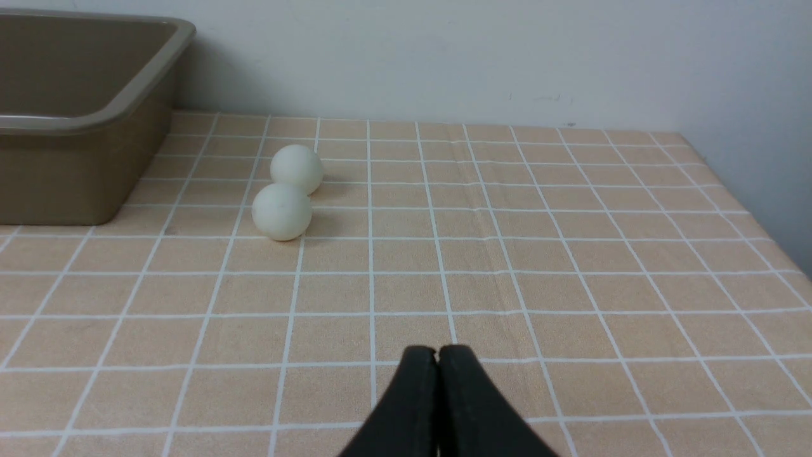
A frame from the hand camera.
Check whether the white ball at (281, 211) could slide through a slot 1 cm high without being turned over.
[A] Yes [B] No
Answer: [B]
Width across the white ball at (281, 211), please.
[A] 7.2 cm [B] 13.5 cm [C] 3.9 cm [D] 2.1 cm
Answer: [C]
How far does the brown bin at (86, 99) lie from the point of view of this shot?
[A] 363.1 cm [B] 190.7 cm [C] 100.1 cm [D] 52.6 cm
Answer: [D]
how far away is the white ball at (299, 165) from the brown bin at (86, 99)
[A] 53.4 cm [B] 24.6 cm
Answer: [B]
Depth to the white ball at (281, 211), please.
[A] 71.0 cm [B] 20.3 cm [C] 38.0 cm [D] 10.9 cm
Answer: [C]
